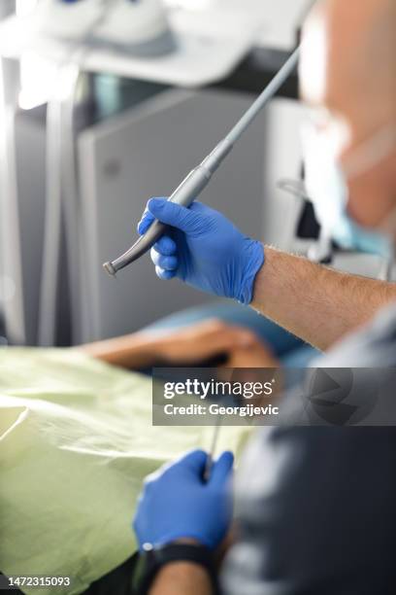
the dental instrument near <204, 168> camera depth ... 1.116 metres
